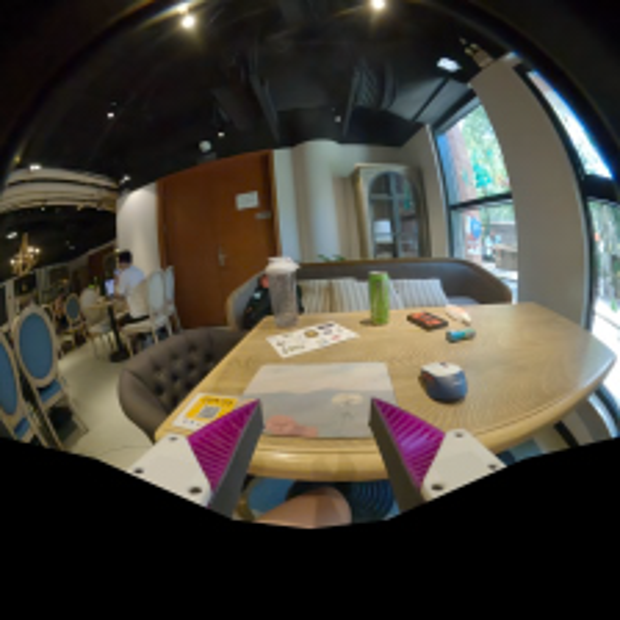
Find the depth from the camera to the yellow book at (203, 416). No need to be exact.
From the viewpoint of this photo, the yellow book at (203, 416) is 0.4 metres away.
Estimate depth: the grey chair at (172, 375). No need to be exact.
The grey chair at (172, 375) sits 0.8 metres from the camera.
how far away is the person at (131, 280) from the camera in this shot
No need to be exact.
Relative to the camera, the person at (131, 280) sits at a depth of 2.2 metres.
